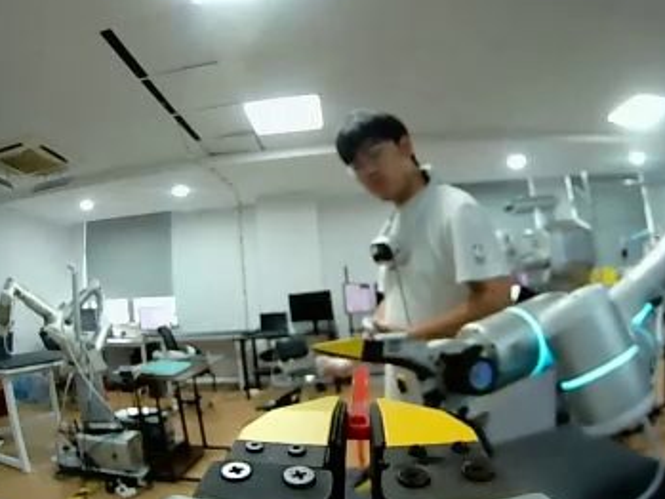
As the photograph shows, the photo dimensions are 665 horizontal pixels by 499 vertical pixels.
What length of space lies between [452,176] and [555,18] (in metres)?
2.87

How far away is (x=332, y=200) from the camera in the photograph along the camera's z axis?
512.2cm

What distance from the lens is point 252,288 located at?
16.543 ft

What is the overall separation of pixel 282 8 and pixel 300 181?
290.5 centimetres

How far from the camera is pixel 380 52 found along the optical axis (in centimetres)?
238.8

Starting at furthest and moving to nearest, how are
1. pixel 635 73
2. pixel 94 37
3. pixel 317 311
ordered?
pixel 317 311
pixel 635 73
pixel 94 37

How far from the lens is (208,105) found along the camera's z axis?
9.322 ft

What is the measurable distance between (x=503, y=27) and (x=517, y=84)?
0.88m

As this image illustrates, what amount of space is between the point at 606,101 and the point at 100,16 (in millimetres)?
4223

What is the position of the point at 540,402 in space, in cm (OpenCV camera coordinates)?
(96.0, 74.0, 162.7)

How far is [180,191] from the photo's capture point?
4522 mm

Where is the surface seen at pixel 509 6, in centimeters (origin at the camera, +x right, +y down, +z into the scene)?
(101.3, -141.4, 187.7)

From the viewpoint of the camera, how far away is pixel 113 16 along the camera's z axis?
1643 mm

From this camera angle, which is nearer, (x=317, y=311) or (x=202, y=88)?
(x=202, y=88)

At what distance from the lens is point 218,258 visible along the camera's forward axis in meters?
5.09

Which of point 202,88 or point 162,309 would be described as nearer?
point 202,88

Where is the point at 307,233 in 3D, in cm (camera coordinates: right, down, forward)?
(-31.1, -20.1, 506.3)

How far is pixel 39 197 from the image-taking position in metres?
3.86

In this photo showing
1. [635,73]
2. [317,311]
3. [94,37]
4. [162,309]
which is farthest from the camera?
[162,309]

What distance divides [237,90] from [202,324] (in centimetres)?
331.6

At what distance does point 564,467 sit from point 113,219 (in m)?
5.87

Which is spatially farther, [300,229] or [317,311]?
[300,229]

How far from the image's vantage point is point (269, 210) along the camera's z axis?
511.1cm
